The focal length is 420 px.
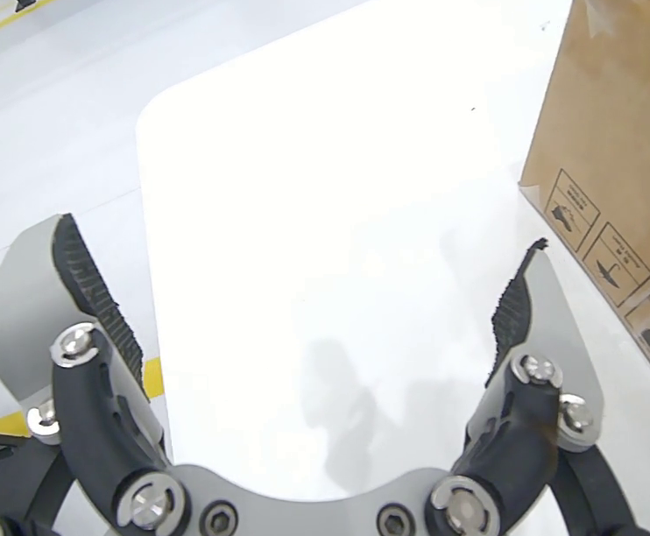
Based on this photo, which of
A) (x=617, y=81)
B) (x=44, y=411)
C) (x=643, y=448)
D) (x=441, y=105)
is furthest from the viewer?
(x=441, y=105)

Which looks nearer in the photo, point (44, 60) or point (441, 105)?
point (441, 105)

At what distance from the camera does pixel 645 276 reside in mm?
207

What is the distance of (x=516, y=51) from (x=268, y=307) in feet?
0.976

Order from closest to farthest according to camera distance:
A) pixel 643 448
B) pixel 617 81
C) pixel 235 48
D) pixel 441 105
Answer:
pixel 617 81, pixel 643 448, pixel 441 105, pixel 235 48

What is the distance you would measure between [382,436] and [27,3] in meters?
3.019

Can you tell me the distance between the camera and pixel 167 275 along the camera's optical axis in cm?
32.0

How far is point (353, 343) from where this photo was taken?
0.275m

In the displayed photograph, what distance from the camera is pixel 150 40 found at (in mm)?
1713

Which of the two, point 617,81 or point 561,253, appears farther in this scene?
point 561,253

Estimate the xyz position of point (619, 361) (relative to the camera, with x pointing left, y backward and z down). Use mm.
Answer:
(-164, -240, 52)

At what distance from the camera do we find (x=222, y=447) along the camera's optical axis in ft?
0.858

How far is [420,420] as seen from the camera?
25.0 cm

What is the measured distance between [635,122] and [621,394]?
0.146m

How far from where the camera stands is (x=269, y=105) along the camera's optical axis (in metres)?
0.376

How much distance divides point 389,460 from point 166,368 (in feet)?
0.514

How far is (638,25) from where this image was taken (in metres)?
0.146

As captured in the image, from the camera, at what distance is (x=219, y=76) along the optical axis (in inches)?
15.98

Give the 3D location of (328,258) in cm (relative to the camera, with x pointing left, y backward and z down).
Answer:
(-0.2, -30.2, -0.7)

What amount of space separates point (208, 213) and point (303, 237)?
86mm

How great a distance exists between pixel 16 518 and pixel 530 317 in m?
0.112

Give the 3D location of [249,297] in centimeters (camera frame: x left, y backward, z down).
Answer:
(5.4, -30.1, 2.1)

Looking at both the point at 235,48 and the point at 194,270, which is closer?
the point at 194,270
